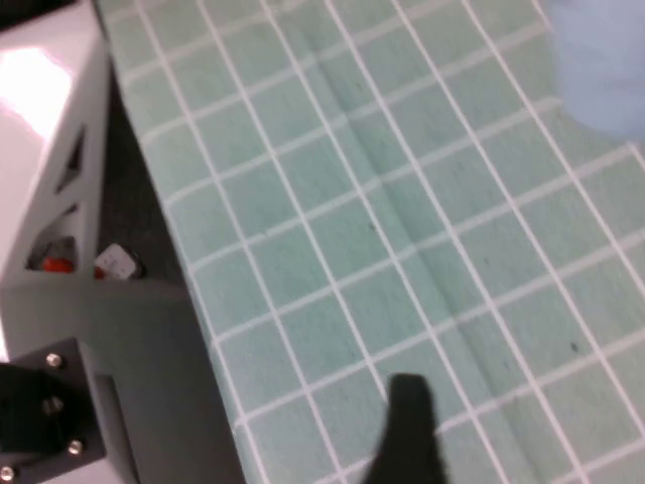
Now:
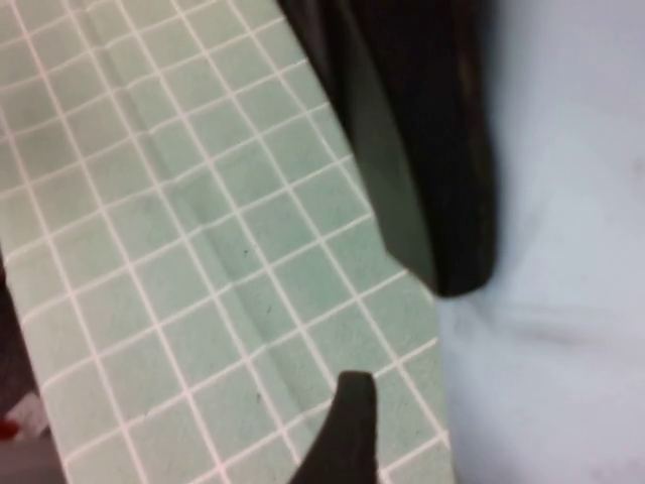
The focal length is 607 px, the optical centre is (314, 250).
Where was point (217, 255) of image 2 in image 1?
[331, 87]
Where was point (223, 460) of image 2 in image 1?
[337, 280]
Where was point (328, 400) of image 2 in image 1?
[439, 234]
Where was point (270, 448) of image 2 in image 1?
[382, 273]
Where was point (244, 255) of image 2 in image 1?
[357, 88]
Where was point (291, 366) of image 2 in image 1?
[404, 200]
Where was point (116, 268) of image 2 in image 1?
[231, 95]
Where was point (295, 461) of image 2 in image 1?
[406, 287]
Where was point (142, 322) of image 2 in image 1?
[258, 149]
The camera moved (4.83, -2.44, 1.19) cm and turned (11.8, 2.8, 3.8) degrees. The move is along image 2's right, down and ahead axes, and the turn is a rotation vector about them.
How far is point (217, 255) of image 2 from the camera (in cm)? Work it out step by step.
Same point in image 1: (331, 87)
Lens distortion: small
With the camera's turn undone = (331, 87) rotated by (-11.8, -2.8, -3.8) degrees = (295, 216)
Disparity in x = 295 − 217 = 78 px
Pixels from centre = 295 − 314 = -19 px
Depth = (focal length × move right − pixels from centre × move ahead) ÷ disparity = (607 × 4.83 − (-19) × 1.19) ÷ 78 = (2931.81 − (-22.61)) ÷ 78 = 2954.42 ÷ 78 = 37.9 cm
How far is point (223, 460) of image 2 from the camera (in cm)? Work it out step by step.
Same point in image 1: (337, 280)
Lens distortion: small
With the camera's turn undone = (337, 280) rotated by (-11.8, -2.8, -3.8) degrees = (314, 408)
Disparity in x = 314 − 223 = 91 px
Pixels from centre = 314 − 314 = 0 px
Depth = (focal length × move right − pixels from centre × move ahead) ÷ disparity = (607 × 4.83 − 0 × 1.19) ÷ 91 = (2931.81 − 0) ÷ 91 = 2931.81 ÷ 91 = 32.2 cm
